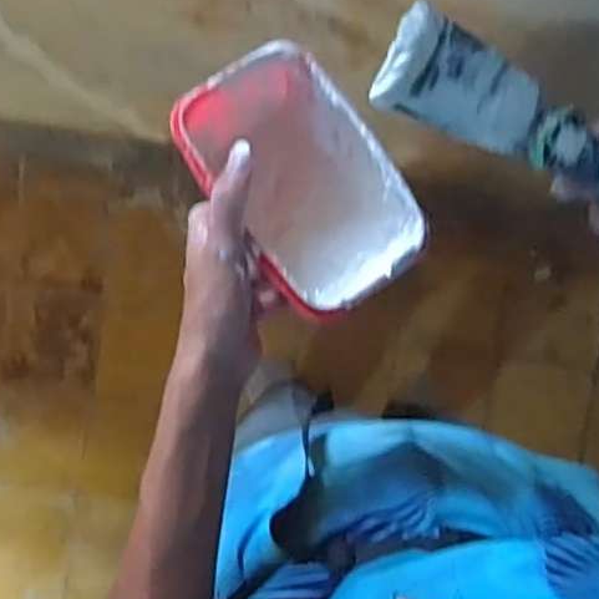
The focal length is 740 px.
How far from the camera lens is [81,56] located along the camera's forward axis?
108.0 centimetres

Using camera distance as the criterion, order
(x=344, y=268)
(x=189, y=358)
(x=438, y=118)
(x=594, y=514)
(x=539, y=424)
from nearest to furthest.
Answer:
(x=438, y=118), (x=189, y=358), (x=344, y=268), (x=594, y=514), (x=539, y=424)

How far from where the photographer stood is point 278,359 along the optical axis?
5.158ft

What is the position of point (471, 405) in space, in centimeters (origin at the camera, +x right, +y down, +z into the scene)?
(36.2, 22.3, 153.8)

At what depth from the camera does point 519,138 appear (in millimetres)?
380

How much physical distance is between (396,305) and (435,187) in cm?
25.6

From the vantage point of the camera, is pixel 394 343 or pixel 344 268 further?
pixel 394 343

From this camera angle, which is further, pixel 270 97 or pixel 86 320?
pixel 86 320

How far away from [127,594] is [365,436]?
0.887ft

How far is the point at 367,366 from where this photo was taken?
1.550m

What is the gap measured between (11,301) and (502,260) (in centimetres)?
104.0

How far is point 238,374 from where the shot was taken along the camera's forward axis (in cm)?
45.4

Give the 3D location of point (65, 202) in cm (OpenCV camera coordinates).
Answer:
(-48.8, -20.2, 158.9)

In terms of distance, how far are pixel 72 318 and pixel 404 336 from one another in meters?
0.708

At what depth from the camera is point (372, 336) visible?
154.9 cm

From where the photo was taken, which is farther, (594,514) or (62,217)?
(62,217)

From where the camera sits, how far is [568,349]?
5.024 feet

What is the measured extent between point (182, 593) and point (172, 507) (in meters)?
0.051

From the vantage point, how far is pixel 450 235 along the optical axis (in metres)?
1.545

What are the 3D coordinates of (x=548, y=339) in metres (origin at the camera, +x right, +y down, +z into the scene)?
(0.523, 0.084, 1.531)

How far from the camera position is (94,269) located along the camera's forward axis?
5.266 feet

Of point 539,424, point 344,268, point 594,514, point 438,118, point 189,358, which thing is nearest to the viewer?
point 438,118

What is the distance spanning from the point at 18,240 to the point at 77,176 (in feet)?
0.638
